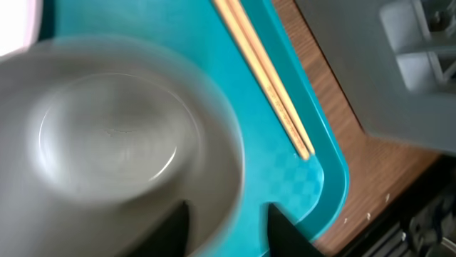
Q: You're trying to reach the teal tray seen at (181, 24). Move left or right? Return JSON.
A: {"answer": "left"}
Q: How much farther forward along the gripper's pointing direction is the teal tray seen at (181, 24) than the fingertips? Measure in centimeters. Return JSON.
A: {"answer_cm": 9}
